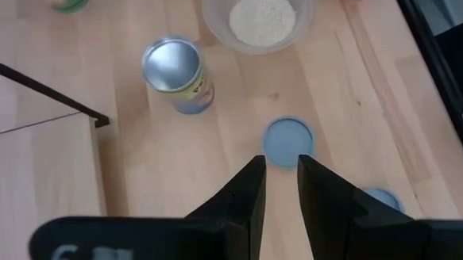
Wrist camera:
Is the blue-topped can less than 33 cm from the gripper's fingertips? Answer in JSON. -> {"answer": true}
